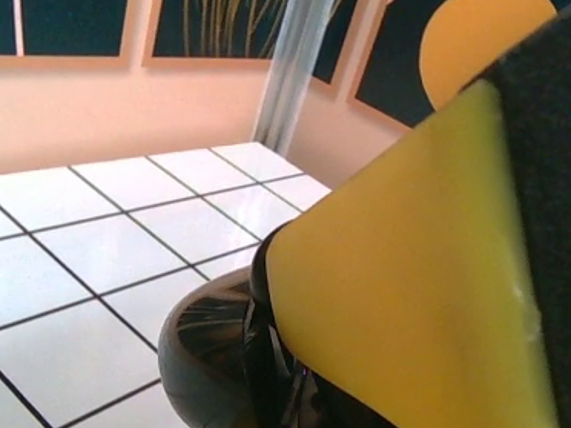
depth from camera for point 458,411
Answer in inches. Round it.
Somewhere near 2 inches.
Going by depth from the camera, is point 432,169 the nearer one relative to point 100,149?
Yes
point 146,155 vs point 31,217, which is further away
Farther: point 146,155
